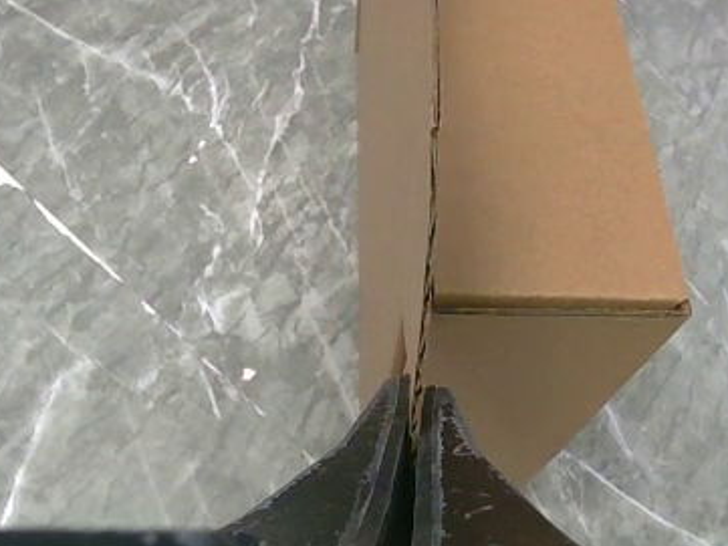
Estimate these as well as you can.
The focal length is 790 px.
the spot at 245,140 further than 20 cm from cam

yes

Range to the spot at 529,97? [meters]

roughly 0.199 m

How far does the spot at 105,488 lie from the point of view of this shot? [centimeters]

roughly 32.9 cm

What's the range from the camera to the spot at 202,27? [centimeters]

roughly 45.7 cm

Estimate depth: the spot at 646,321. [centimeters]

roughly 17.4 cm

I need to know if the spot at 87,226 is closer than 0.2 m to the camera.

no

